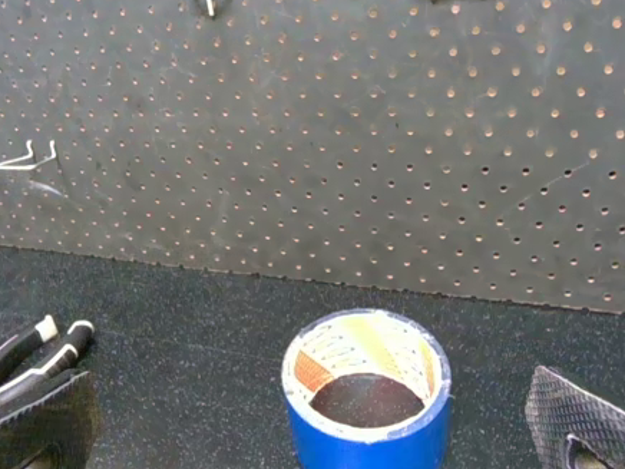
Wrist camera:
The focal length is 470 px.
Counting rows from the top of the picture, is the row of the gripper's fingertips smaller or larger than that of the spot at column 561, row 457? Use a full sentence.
The row number is smaller for the gripper's fingertips.
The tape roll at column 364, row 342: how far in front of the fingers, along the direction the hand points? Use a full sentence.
The fingertips would come level with the tape roll at column 364, row 342 after a forward move of 15.3 centimeters.
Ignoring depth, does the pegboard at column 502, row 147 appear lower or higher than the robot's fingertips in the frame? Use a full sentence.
The pegboard at column 502, row 147 is higher in the frame.
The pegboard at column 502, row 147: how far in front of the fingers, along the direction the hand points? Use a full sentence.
The fingertips would come level with the pegboard at column 502, row 147 after a forward move of 23.4 centimeters.
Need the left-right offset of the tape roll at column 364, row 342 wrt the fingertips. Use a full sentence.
To line the gripper up with the tape roll at column 364, row 342, it needs to move 2.9 centimeters to the right.
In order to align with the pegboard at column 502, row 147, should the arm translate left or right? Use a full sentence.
With the gripper as reference, the pegboard at column 502, row 147 sits to the right.
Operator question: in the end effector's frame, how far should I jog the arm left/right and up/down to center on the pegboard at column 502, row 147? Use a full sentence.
To center the pegboard at column 502, row 147 on the tool axis, the gripper moves 12.3 centimeters to the right and 2.5 centimeters down.
